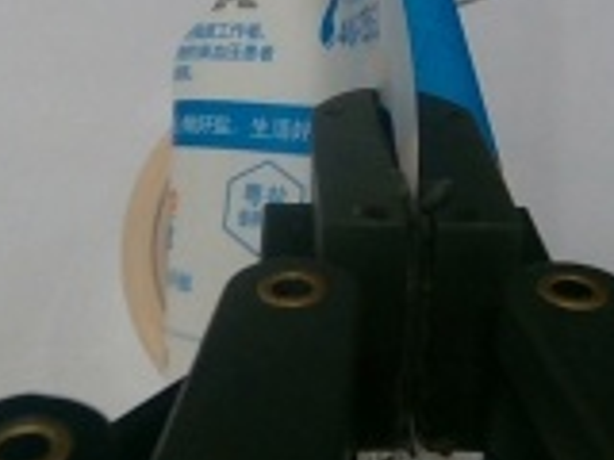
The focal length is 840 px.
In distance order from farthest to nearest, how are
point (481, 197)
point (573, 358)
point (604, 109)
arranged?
point (604, 109)
point (481, 197)
point (573, 358)

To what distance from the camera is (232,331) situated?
7.3 centimetres

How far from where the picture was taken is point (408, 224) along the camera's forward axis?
0.291 ft

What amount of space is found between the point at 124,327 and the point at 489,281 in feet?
0.610

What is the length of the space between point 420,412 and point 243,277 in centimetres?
2.5

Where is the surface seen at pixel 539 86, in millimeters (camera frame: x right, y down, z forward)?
(81, -50, 285)

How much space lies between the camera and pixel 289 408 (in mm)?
64

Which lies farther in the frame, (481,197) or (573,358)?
(481,197)

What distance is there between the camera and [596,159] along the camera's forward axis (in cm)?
28.0

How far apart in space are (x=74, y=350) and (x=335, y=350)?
197 mm

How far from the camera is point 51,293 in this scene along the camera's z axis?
0.256 metres

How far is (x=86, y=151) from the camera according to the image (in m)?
0.268

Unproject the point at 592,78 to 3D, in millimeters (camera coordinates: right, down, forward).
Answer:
(101, -53, 288)

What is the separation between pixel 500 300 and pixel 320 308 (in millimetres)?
17

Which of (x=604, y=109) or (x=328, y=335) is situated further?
(x=604, y=109)

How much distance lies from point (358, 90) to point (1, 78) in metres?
0.182

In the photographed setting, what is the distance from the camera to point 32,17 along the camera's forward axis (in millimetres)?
278

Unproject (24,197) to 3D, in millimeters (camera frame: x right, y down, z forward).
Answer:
(-88, -10, 263)

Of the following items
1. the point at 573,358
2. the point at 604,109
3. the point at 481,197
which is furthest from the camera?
the point at 604,109

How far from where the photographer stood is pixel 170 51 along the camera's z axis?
0.278 metres

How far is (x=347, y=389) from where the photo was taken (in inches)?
2.61

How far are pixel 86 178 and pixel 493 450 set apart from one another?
0.203 metres
